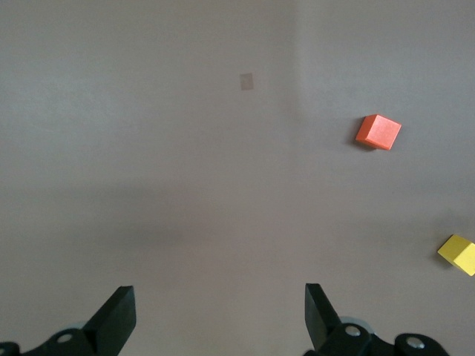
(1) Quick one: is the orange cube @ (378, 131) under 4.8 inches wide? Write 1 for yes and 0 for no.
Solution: 1
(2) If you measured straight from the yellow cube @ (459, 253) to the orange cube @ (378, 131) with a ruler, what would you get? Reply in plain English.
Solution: Roughly 11.2 inches.
